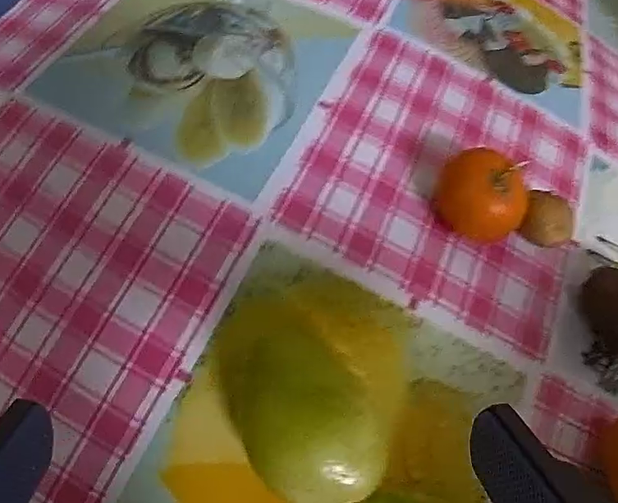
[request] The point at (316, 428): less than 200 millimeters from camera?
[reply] yes
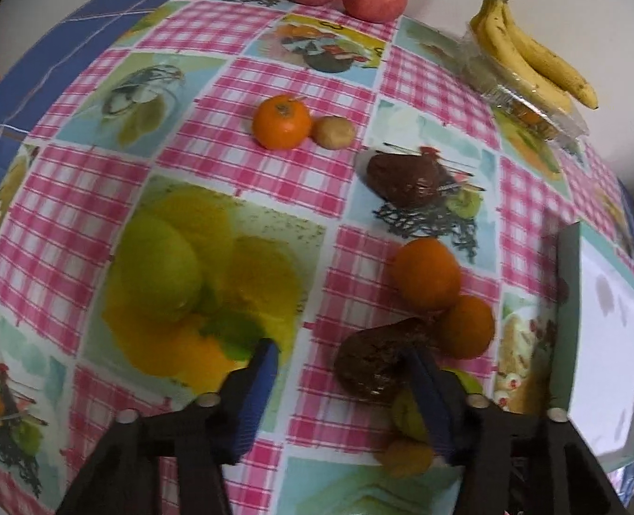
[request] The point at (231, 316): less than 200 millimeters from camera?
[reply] yes
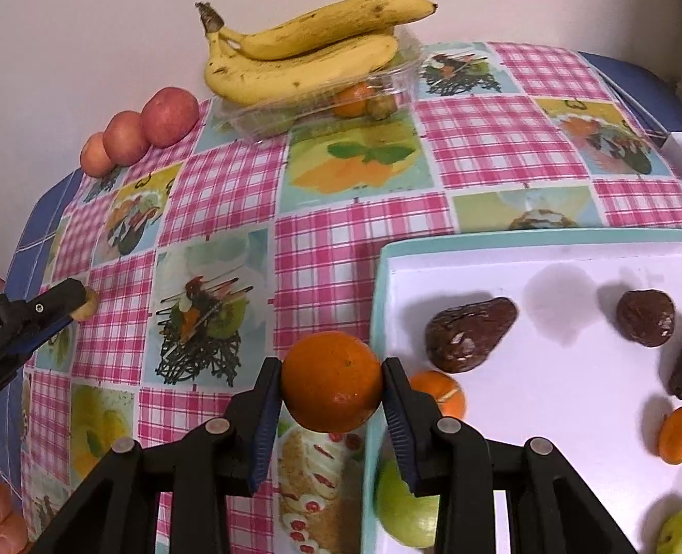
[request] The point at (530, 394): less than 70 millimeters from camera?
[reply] no
